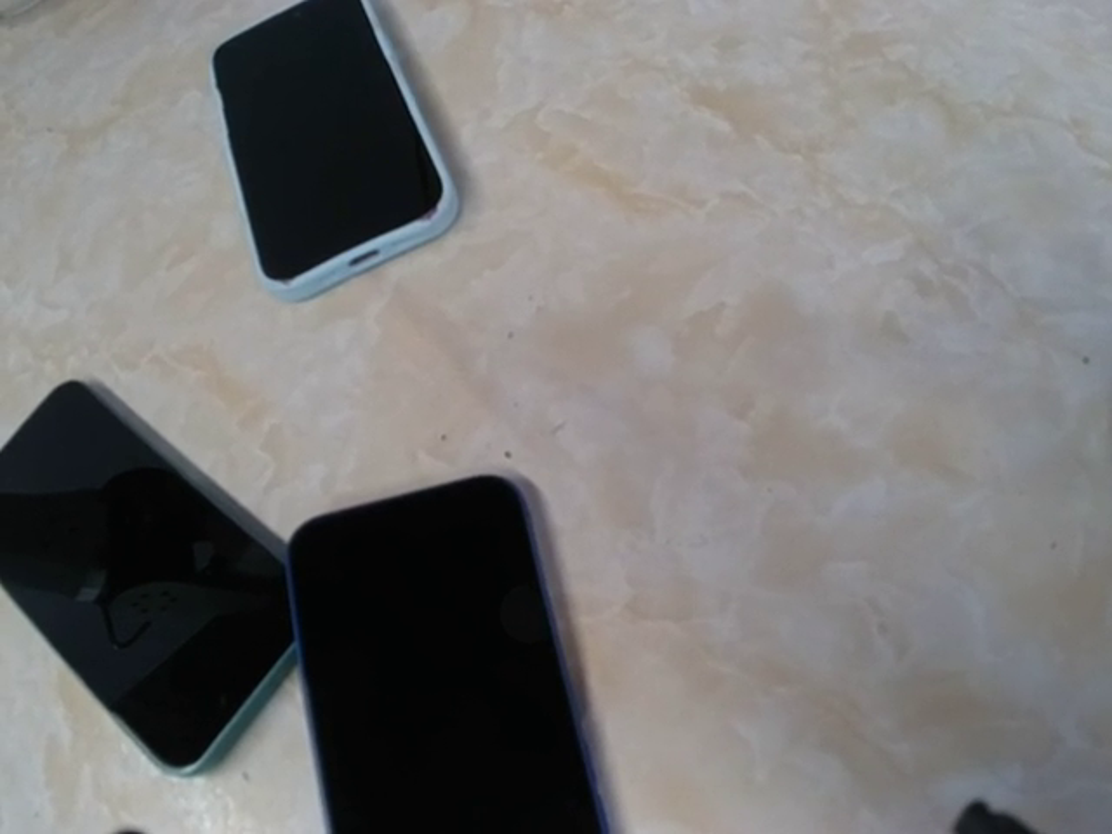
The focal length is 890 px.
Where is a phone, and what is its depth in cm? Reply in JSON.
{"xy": [344, 186], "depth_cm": 30.6}
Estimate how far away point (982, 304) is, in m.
0.252
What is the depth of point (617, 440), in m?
0.258
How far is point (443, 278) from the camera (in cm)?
29.4
